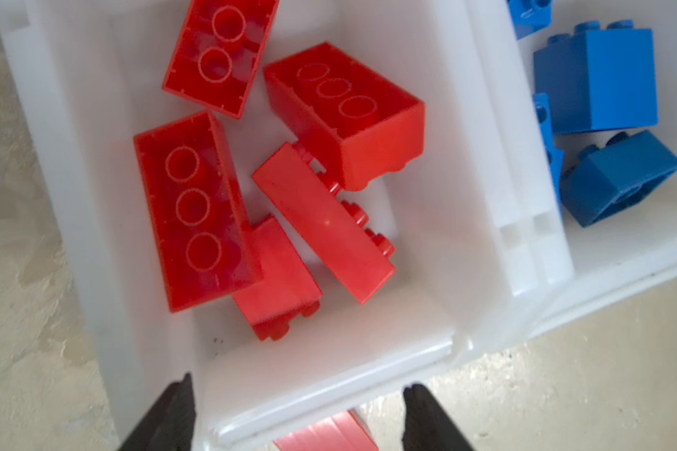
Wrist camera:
Question: Which direction word would mislead someone about where the red oblong lego at pixel (351,115) is relative to the blue brick at pixel (593,66), left or right?
Answer: Right

Question: Splitting the photo into two halves along a vertical line through the gripper, is the blue brick at pixel (593,66) missing from the right or left part?
Answer: Left

